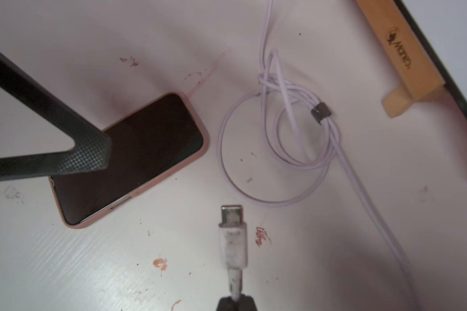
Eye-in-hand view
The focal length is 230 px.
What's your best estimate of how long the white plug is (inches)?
I make the white plug about 1.4 inches.
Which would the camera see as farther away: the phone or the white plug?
The phone is more distant.
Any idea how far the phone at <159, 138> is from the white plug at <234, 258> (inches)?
Roughly 6.7 inches in a straight line.
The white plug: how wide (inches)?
That'd be about 0.4 inches.
